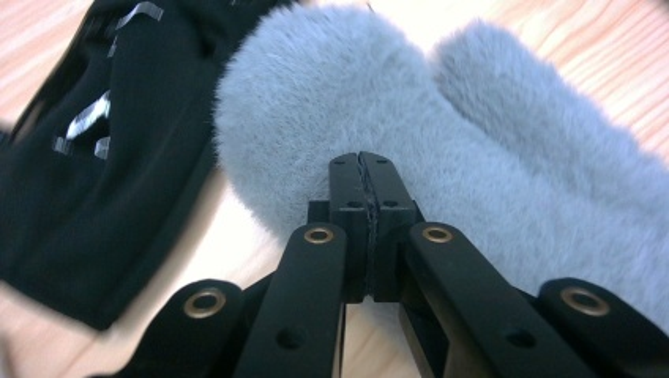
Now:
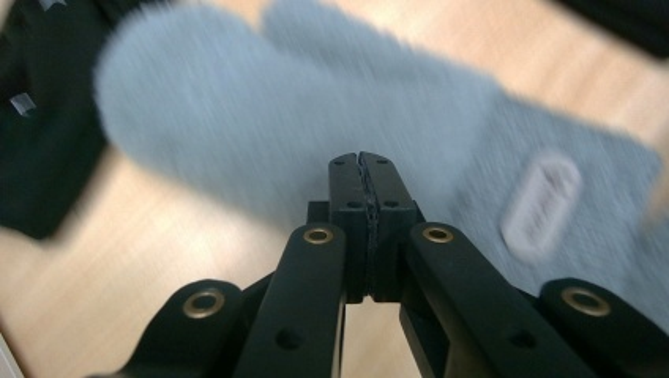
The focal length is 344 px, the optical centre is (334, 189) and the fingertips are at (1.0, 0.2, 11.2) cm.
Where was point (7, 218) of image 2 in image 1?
[68, 303]
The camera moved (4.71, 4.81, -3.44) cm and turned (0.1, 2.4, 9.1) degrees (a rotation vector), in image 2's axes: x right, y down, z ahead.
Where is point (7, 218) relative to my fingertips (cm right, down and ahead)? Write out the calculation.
Same point in image 1: (68, 303)
Lens distortion: small
Without the rotation = (68, 303) rotated by (-0.1, -2.4, -9.1) degrees = (67, 351)
Disparity in y = 351 − 218 = 133 px
Pixels from centre = 351 − 189 = 162 px
Depth = (focal length × move down − pixels from centre × move ahead) / disparity = (344 × 4.81 − 162 × (-3.44)) / 133 = (1654.64 − (-557.28)) / 133 = 2211.92 / 133 = 16.6 cm
Right of the camera ≈ -16.0 cm
Down from the camera ≈ 1.4 cm
Offset = (right, down, depth) − fingertips = (-16.0, 1.4, 16.6) − (1.0, 0.2, 11.2) = (-17.0, 1.2, 5.4) cm
Between the fingers? no
